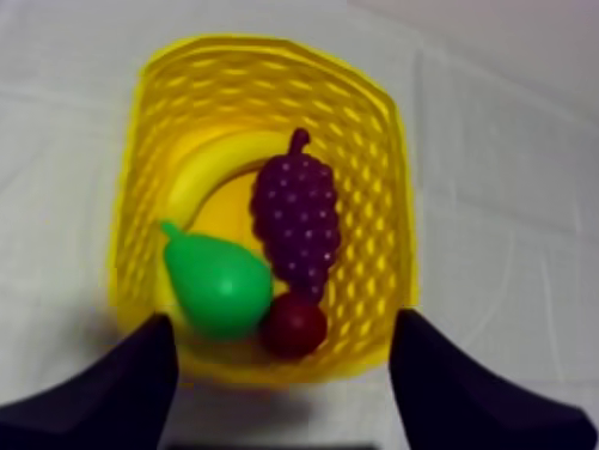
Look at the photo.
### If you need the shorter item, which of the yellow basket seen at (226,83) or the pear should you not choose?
the yellow basket

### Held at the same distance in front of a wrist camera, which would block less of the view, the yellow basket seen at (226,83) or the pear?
the pear

